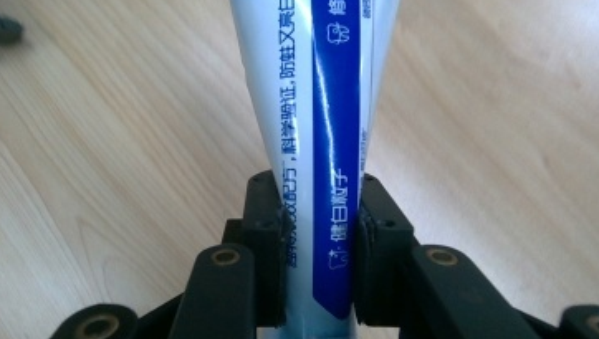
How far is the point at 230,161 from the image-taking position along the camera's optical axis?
218 mm

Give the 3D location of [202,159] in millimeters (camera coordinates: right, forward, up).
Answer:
(-59, 218, 6)

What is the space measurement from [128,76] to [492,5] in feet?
0.797

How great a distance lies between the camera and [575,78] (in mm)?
232

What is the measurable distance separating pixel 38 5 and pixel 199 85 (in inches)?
5.30

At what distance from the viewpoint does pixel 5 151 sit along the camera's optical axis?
21.9cm

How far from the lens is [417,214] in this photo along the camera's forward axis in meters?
0.211

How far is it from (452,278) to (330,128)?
0.121 feet

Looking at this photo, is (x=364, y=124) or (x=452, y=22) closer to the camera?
(x=364, y=124)

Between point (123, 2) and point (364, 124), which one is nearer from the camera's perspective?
point (364, 124)

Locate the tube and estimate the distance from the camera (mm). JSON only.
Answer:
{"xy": [318, 146], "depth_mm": 77}

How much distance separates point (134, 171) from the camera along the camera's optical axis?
8.50 inches

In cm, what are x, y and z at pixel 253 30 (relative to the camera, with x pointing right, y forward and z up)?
(-1.0, 7.6, 2.9)

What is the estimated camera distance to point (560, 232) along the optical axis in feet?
0.686

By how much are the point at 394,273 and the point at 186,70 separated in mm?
201

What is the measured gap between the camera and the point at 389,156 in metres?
0.219

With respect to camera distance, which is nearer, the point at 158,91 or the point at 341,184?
the point at 341,184

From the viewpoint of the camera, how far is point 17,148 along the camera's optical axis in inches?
8.63
